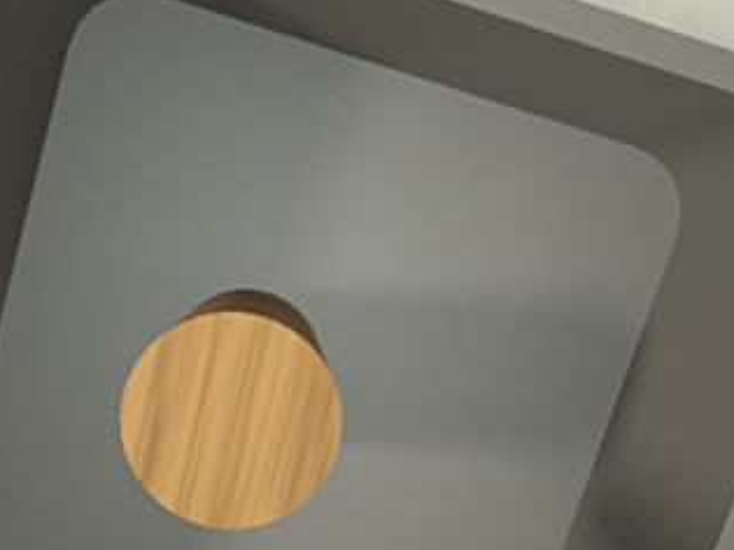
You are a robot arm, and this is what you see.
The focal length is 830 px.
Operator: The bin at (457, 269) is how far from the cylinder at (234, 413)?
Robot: 9.8 cm
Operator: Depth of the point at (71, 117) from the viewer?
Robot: 22.4 cm
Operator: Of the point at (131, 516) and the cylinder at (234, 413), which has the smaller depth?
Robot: the cylinder at (234, 413)
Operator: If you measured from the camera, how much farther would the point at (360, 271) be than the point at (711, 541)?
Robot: 5.6 cm
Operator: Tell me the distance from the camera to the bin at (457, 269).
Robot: 23.7 cm
